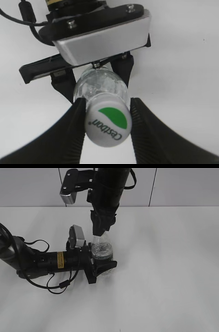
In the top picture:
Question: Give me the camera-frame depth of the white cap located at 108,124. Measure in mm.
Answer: The camera is 108 mm from the white cap located at 108,124.

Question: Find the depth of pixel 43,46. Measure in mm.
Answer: Estimated at 261 mm.

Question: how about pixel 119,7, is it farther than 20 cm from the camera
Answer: no

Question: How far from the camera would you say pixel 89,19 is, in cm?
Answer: Estimated at 12.5 cm.

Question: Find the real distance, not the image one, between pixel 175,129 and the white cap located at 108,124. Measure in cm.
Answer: Roughly 24.4 cm in a straight line.

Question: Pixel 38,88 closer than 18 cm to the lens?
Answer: no

